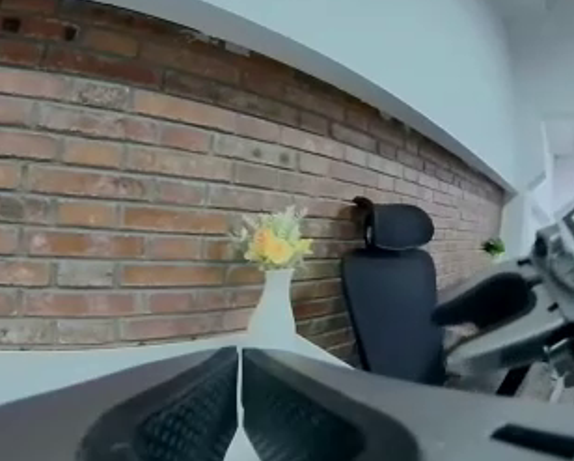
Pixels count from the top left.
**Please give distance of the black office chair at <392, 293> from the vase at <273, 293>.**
414 millimeters

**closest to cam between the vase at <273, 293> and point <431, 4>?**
The vase at <273, 293>

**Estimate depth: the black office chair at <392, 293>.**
808 millimeters

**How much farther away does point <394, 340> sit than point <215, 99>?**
190 millimeters

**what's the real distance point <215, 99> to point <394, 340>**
782 millimeters

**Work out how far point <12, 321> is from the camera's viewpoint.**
368 millimeters

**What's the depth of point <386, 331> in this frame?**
755 millimeters

